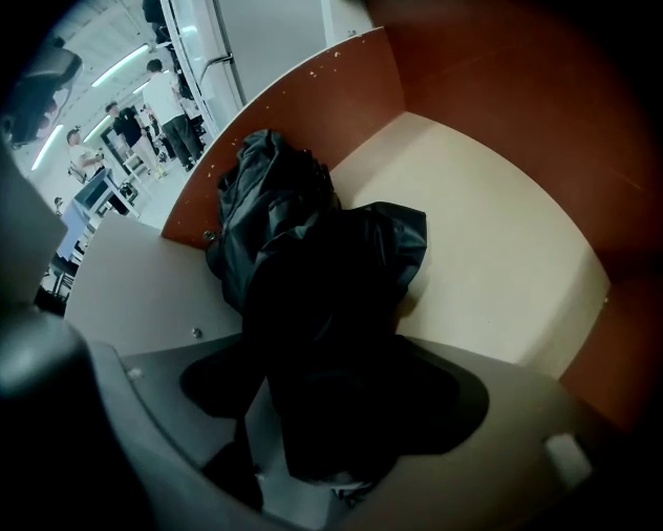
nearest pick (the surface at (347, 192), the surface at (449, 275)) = surface at (449, 275)
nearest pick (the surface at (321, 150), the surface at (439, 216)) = surface at (439, 216)
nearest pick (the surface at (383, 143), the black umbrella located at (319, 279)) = black umbrella located at (319, 279)
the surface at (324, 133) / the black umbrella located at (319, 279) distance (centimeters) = 13
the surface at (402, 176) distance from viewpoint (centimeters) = 12
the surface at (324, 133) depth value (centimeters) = 12
